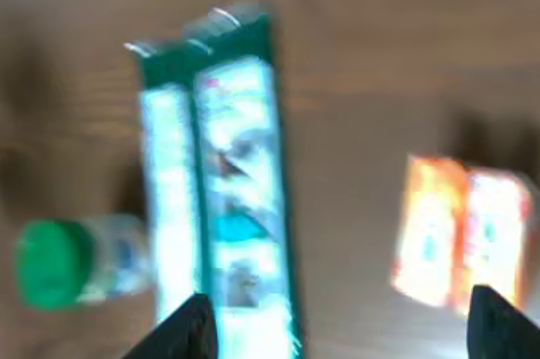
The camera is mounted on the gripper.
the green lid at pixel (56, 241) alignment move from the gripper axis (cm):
left: 20.5, down: 15.3
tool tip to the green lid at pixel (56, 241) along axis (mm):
245
